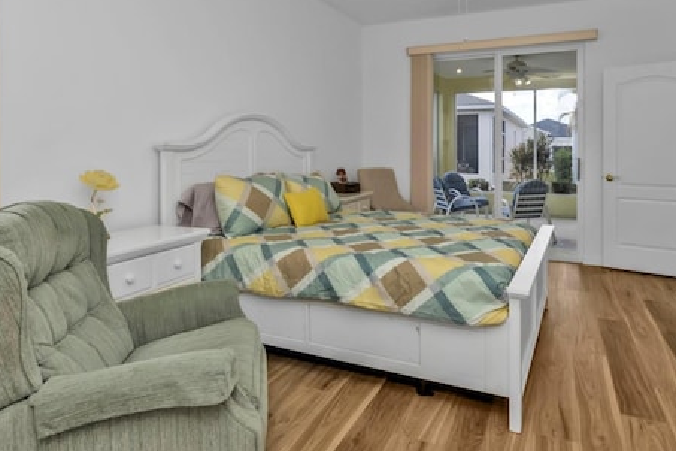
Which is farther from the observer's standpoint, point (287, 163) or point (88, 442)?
point (287, 163)

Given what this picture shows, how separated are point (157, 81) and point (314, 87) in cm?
187

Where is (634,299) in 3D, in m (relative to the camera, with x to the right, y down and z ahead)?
(2.28, 0.57, 3.56)

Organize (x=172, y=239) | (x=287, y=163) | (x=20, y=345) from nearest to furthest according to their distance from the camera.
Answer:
1. (x=20, y=345)
2. (x=172, y=239)
3. (x=287, y=163)

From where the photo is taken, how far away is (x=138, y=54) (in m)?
2.83

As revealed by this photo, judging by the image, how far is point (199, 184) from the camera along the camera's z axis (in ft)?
10.4

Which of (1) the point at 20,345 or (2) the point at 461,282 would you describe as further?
(2) the point at 461,282

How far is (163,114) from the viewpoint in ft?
9.89

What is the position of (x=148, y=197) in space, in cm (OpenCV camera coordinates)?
(-113, -17, 297)

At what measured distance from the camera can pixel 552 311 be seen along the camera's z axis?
336 centimetres

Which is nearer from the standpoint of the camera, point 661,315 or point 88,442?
point 88,442

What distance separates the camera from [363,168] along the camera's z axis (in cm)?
540

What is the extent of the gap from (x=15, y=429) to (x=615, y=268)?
469 cm

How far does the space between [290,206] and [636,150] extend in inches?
128

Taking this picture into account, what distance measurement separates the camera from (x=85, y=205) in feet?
8.47

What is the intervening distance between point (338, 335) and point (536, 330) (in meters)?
1.12

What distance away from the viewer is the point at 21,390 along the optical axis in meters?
1.19

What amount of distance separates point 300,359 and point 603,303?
2313mm

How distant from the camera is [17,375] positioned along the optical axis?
119 cm

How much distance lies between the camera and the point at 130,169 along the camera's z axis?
283cm

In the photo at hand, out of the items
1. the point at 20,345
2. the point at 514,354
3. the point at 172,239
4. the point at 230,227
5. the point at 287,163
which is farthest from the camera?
the point at 287,163

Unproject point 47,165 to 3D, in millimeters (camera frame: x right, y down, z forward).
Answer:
(-1377, -293, 2383)

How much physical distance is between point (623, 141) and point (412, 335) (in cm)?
334
